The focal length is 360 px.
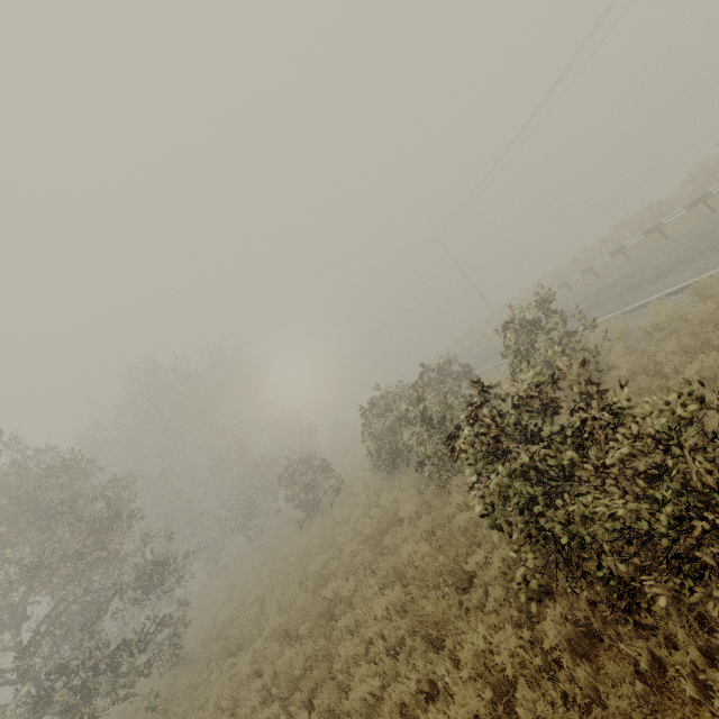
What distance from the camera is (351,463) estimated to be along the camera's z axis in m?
27.2

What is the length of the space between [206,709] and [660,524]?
1131cm

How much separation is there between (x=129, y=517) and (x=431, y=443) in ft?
34.9

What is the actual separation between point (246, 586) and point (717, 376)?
1904 centimetres

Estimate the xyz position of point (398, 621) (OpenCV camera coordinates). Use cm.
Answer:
(72, 488, 669)

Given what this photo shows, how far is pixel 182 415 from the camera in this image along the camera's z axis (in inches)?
1142

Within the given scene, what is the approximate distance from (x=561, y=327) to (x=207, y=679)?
617 inches

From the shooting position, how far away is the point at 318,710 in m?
6.34

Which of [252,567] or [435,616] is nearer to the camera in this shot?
[435,616]

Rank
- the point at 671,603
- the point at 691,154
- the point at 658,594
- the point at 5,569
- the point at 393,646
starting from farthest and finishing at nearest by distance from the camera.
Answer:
the point at 691,154 → the point at 5,569 → the point at 393,646 → the point at 658,594 → the point at 671,603

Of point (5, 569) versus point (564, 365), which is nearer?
point (564, 365)

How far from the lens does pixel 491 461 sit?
5164mm

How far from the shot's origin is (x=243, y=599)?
16.3 metres

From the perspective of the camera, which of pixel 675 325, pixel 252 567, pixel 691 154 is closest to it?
pixel 675 325

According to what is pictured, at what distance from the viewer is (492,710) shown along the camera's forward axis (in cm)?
406

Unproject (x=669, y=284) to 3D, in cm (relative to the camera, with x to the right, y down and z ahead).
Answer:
(986, -238, 1145)

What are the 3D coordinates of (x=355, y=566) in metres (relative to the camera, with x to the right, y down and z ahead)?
(-0.11, 5.89, 10.21)

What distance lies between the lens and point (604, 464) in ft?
11.3

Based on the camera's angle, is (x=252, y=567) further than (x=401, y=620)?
Yes

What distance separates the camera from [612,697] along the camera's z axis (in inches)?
127

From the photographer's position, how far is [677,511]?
3.10 meters

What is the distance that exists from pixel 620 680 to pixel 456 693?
1844 millimetres

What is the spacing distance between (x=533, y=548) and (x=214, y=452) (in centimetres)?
3339
